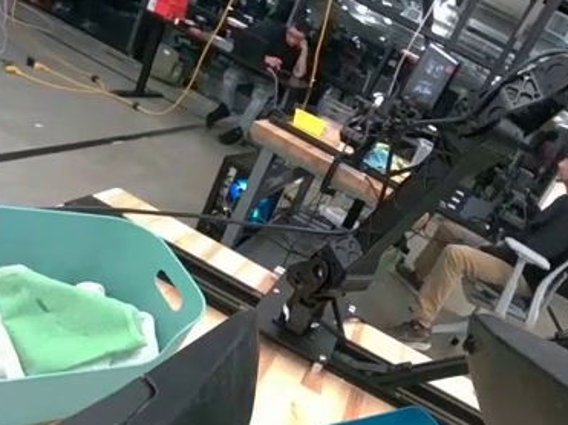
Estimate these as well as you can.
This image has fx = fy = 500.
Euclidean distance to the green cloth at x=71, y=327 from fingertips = 41 cm
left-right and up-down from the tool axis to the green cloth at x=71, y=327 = left: 24 cm, down: 16 cm
